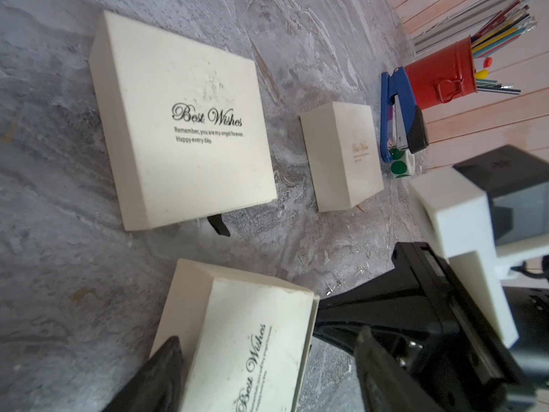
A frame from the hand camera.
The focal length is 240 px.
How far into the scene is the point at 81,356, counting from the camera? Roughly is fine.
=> 10 centimeters.
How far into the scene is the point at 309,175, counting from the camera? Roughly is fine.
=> 24 centimeters.
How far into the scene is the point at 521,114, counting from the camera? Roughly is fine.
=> 57 centimeters.
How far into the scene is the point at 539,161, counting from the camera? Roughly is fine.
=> 10 centimeters.
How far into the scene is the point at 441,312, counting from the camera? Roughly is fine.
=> 14 centimeters.
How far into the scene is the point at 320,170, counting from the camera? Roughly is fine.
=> 23 centimeters.
